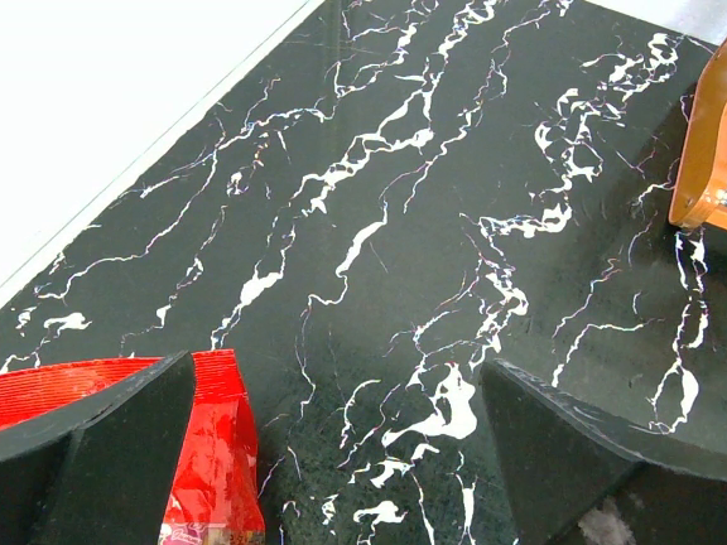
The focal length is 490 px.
- Is the gripper currently to the right of the red bag at (x=211, y=536), so that it must move left? (yes/no)
- yes
